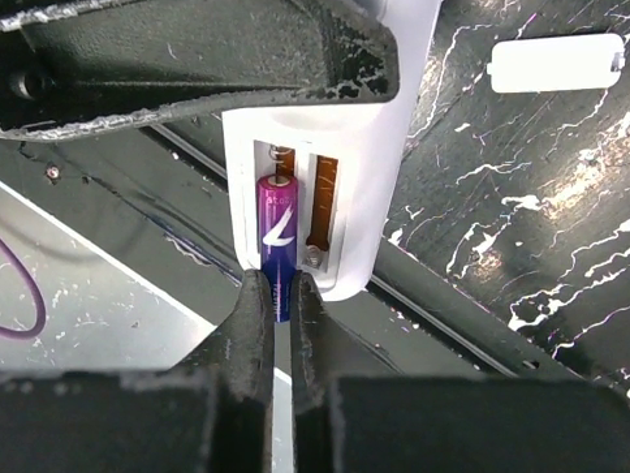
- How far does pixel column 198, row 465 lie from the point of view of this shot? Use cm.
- Roughly 3 cm
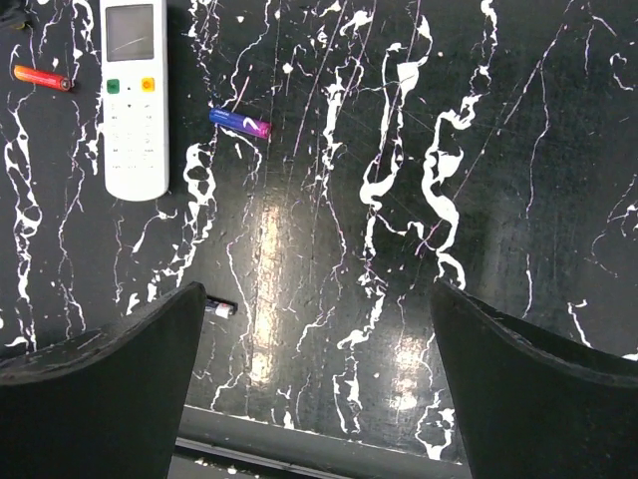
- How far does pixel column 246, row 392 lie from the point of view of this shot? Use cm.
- Roughly 29 cm
